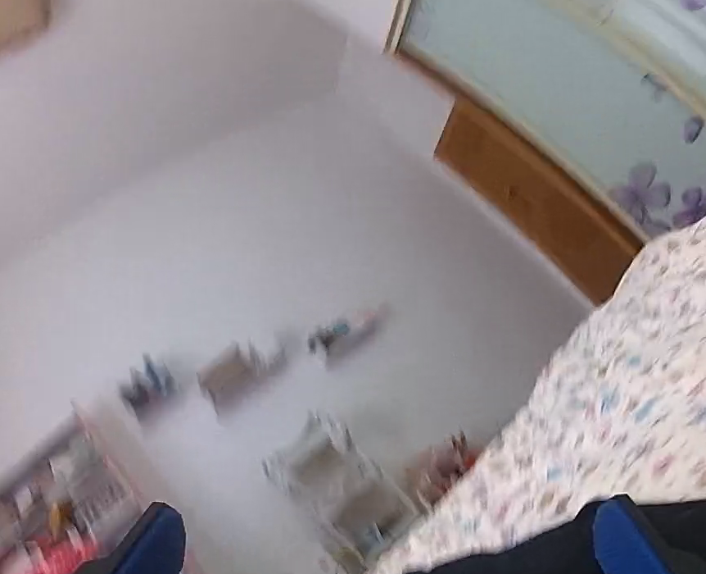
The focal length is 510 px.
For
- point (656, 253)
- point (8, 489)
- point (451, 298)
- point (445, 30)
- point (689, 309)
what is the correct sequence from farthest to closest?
point (451, 298) → point (445, 30) → point (8, 489) → point (656, 253) → point (689, 309)

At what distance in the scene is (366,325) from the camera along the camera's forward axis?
294.0 cm

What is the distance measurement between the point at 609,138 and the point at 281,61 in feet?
7.582

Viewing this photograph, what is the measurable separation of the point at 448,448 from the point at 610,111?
1807 mm

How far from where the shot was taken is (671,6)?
1478 mm

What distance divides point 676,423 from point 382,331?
8.410 feet

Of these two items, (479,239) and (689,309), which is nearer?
(689,309)

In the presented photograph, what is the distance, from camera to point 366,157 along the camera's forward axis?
3682 millimetres

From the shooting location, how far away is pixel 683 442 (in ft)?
1.125

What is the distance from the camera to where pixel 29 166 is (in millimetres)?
2424

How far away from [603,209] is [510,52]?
0.903m

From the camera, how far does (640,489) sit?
0.350m

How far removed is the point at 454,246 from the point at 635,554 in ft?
11.177

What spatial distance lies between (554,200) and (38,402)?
3.305 metres

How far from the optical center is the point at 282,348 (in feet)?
9.012

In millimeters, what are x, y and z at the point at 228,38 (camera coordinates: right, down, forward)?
(-806, -1595, 2890)

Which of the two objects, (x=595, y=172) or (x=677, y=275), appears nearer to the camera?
(x=677, y=275)

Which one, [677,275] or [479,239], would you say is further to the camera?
[479,239]

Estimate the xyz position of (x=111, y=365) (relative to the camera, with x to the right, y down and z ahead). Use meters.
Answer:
(-1.307, 0.382, 2.491)

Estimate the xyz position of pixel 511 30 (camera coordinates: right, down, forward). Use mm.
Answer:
(722, -1256, 2129)

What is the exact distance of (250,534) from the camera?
2.189m

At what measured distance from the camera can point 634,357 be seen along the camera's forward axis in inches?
26.76

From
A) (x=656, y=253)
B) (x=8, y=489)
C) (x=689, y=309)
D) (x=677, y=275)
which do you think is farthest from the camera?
(x=8, y=489)
